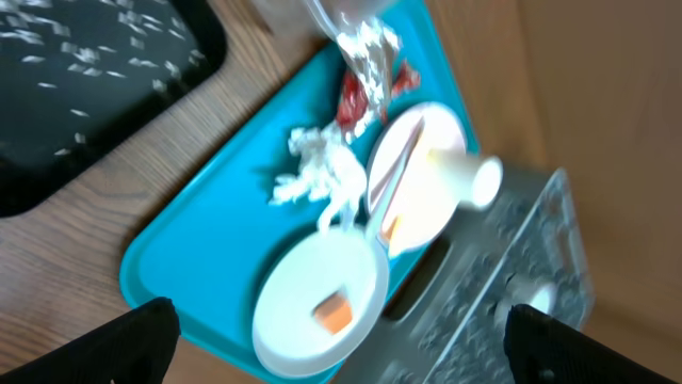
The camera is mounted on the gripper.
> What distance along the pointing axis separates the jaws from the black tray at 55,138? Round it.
Estimated 15cm.
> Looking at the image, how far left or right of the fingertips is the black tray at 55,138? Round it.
Looks like 19cm left.
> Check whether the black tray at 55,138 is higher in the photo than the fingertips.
Yes.
